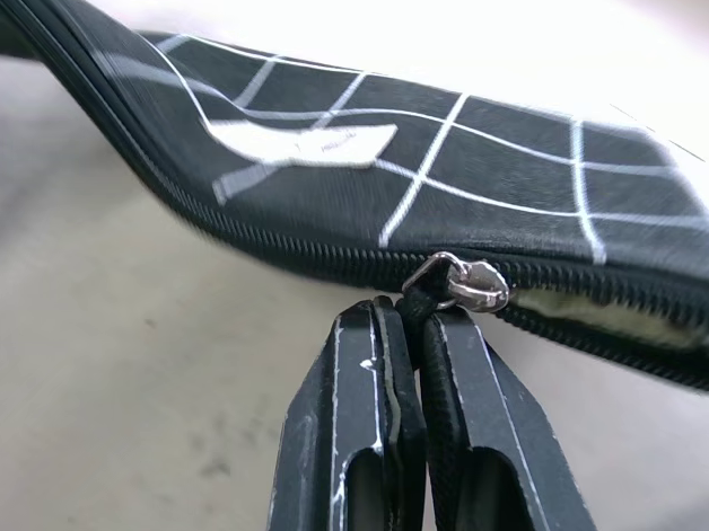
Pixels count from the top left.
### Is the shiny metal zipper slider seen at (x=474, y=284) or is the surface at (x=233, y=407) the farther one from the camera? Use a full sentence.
Between the shiny metal zipper slider seen at (x=474, y=284) and the surface at (x=233, y=407), the one lying at greater depth is the surface at (x=233, y=407).

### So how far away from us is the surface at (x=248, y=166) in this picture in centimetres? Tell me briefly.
The scene depth at the surface at (x=248, y=166) is 10.8 cm.

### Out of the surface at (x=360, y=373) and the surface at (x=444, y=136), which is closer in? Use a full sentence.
Comparing the surface at (x=360, y=373) and the surface at (x=444, y=136), the smaller distance from the camera belongs to the surface at (x=360, y=373).

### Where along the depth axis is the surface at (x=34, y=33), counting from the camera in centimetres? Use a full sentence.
The surface at (x=34, y=33) lies at roughly 10.9 cm from the camera.

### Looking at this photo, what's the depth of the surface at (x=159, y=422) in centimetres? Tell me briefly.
The surface at (x=159, y=422) sits 13.4 cm from the camera.

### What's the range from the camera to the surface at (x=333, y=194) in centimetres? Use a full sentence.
The range from the camera to the surface at (x=333, y=194) is 10.3 cm.

